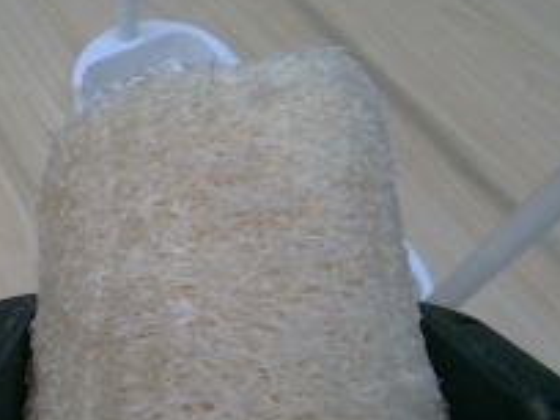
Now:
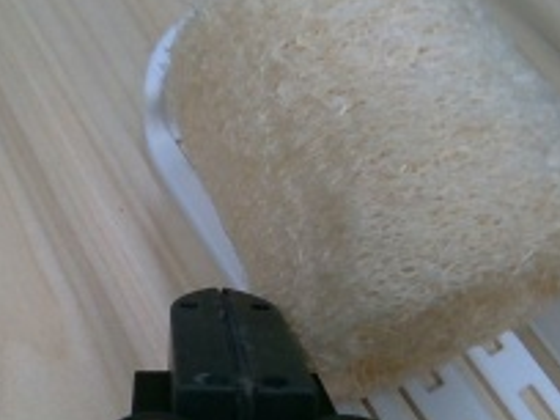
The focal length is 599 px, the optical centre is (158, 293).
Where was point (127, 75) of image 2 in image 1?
[63, 77]
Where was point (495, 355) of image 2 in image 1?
hidden
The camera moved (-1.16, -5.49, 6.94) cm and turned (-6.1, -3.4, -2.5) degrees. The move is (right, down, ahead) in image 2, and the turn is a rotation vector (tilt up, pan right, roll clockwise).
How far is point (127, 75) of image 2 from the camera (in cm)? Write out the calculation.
In image 1: (63, 77)
Lens distortion: small
Corrected for the turn = (63, 77) rotated by (6.1, 3.4, 2.5) degrees = (107, 0)
Disparity in y = 0 - 75 = -75 px
Pixels from centre = 0 - 293 = -293 px
Depth = (focal length * move down - pixels from centre * move ahead) / disparity = (599 * (-5.49) - (-293) * 6.94) / (-75) = (-3288.51 - (-2033.42)) / (-75) = -1255.09 / (-75) = 16.7 cm
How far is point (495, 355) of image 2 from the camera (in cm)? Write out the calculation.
In image 1: hidden, so can't triangulate
Depth: about 14.0 cm
